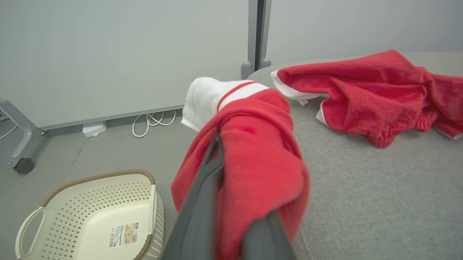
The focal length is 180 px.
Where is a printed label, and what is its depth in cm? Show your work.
Pixel: (123, 233)
Endpoints: (109, 238), (137, 232)
Size in pixels = sqrt((137 - 109)^2 + (238 - 232)^2) = 29 px
True size: about 8.1 cm
Distance from the camera = focal length * true size / size in pixels = 180 * 8.1 / 29 = 50.3 cm
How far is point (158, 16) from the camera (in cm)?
52.1
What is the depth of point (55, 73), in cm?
58.0
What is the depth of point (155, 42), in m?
0.569
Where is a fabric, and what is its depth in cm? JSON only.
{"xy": [388, 99], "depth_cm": 18.3}
